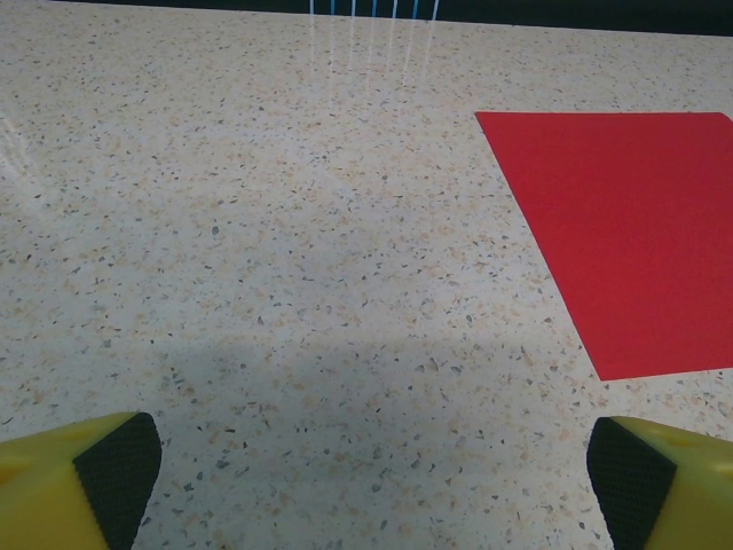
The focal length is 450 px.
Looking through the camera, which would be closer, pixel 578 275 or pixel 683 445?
pixel 683 445

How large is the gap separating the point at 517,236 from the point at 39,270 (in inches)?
8.93

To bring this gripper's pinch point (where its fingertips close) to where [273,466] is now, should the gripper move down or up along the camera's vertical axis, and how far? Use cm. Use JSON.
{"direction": "down", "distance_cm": 3.2}

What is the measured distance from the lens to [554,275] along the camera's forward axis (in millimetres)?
216

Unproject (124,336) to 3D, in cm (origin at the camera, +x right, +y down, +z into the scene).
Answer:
(-9.8, 2.5, 18.0)

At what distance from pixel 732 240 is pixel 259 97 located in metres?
0.291

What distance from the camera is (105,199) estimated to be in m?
0.226

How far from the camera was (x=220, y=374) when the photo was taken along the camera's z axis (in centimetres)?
17.3

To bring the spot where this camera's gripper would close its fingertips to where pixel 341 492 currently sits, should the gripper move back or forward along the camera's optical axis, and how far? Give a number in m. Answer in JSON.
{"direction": "forward", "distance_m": 0.057}

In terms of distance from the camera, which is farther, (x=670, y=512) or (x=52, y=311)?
(x=52, y=311)

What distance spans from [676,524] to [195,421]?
0.145 metres

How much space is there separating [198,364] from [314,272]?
6.4 centimetres

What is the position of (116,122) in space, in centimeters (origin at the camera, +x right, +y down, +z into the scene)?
(-15.1, -9.2, 26.6)

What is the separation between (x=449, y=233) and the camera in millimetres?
228

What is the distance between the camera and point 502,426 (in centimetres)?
16.8

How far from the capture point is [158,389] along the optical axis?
0.550ft

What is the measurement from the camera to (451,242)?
0.737 ft

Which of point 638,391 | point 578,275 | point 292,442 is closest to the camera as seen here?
point 292,442

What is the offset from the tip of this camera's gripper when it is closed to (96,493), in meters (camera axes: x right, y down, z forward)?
(-0.047, 0.002, -0.019)

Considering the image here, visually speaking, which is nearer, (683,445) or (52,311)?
(683,445)

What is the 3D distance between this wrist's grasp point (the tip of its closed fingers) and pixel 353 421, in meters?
0.076

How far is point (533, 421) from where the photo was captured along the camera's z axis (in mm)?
171

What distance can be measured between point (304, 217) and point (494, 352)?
4.46 inches

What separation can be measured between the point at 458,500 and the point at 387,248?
0.376 feet

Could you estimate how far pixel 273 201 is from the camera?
23.4 centimetres

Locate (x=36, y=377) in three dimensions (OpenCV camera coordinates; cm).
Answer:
(-12.5, 3.9, 16.7)

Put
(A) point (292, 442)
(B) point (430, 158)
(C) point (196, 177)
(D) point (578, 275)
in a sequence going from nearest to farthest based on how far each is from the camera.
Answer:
(A) point (292, 442) → (D) point (578, 275) → (C) point (196, 177) → (B) point (430, 158)
